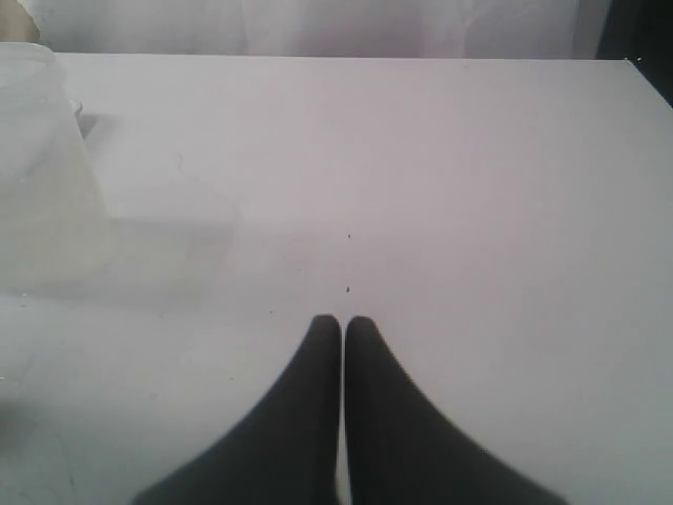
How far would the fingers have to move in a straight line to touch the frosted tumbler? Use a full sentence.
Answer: The distance separating the frosted tumbler from the fingertips is 26.9 cm.
